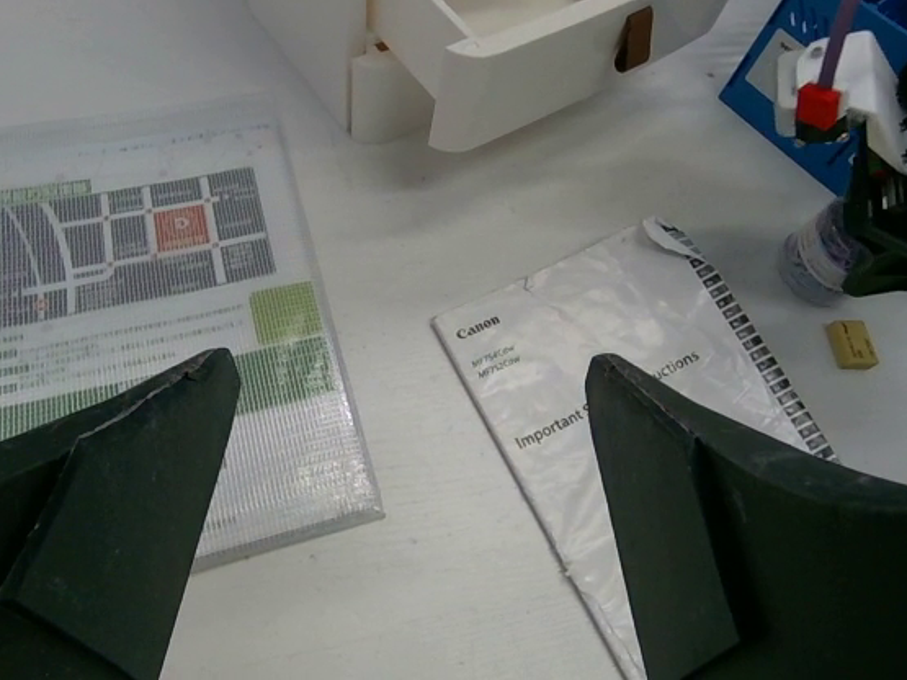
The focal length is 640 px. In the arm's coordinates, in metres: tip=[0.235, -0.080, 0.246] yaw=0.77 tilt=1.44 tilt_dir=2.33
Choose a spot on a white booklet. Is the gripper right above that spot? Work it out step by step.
White booklet: at (638, 296)
Going straight down, the gripper lands at: (364, 550)
Offset right in the image: about 0.170 m
Offset up in the image: about 0.160 m
Image right, in the arm's axes = (cos(yaw), sin(yaw)) = (cos(0.77), sin(0.77)) = (0.718, 0.696)
Image up, in the arm's axes = (-sin(yaw), cos(yaw)) = (-0.696, 0.718)
Move = offset right * image right + offset up * image up = 0.170 * (0.718, 0.696) + 0.160 * (-0.696, 0.718) = (0.011, 0.233) m
Goal = tip + move = (0.235, -0.080) + (0.011, 0.233) = (0.246, 0.153) m
Length of the move = sqrt(0.011^2 + 0.233^2) = 0.233 m
Lined up (within 0.02 m)? 0.233 >= 0.02, so no
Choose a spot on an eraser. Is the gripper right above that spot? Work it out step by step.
Eraser: at (848, 335)
Going straight down, the gripper lands at: (364, 550)
Offset right in the image: about 0.322 m
Offset up in the image: about 0.144 m
Image right, in the arm's axes = (cos(yaw), sin(yaw)) = (cos(0.77), sin(0.77)) = (0.718, 0.696)
Image up, in the arm's axes = (-sin(yaw), cos(yaw)) = (-0.696, 0.718)
Move = offset right * image right + offset up * image up = 0.322 * (0.718, 0.696) + 0.144 * (-0.696, 0.718) = (0.131, 0.328) m
Goal = tip + move = (0.235, -0.080) + (0.131, 0.328) = (0.366, 0.248) m
Length of the move = sqrt(0.131^2 + 0.328^2) = 0.353 m
Lined up (within 0.02 m)? 0.353 >= 0.02, so no
